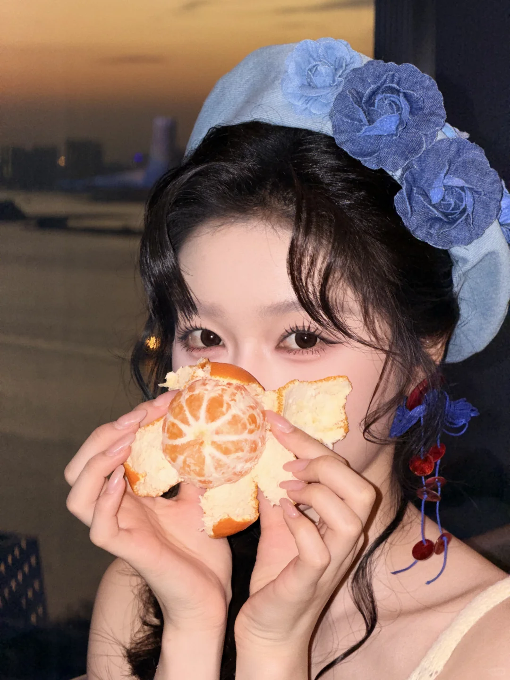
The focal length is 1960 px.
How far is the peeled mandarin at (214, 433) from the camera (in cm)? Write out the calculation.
Endpoints: (211, 377), (211, 488)
True span ≈ 6.3 cm
Span in pixels = 488 - 377 = 111 px
Depth = focal length * true span / span in pixels = 1960 * 6.3 / 111 = 111.2 cm
